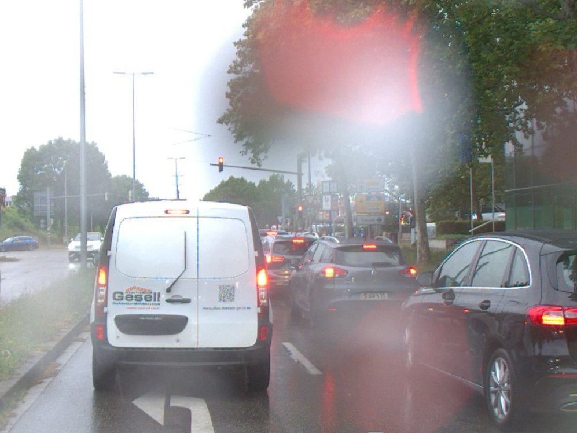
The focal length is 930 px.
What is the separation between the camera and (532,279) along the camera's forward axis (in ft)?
24.1

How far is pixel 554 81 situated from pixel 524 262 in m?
15.7

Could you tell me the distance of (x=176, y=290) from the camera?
8597mm

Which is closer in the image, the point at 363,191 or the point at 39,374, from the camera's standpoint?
the point at 39,374

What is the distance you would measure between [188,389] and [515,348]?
9.86ft

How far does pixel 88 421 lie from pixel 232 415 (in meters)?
1.31

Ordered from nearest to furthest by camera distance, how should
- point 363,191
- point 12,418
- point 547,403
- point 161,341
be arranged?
point 547,403, point 12,418, point 161,341, point 363,191

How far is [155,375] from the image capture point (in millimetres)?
8465

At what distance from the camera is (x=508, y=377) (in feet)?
25.0

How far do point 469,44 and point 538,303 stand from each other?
19.4 meters

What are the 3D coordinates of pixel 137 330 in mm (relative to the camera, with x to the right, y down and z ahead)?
(-1395, 1007, 8525)

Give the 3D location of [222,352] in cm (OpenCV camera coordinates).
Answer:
(-61, 120, 858)

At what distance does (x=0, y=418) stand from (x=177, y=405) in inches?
67.8

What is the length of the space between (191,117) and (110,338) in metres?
2.10

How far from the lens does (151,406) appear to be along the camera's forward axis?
8256 millimetres

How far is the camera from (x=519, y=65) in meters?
22.0

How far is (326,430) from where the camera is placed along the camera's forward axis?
8478 millimetres

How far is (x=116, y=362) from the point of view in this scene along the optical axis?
8518 mm

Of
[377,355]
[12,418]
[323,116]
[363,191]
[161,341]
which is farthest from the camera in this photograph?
[363,191]

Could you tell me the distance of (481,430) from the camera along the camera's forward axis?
7420 mm

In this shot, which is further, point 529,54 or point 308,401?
point 529,54

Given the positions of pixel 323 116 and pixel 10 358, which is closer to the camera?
pixel 10 358

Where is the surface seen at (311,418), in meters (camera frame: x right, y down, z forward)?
(0.20, 1.67, 8.14)
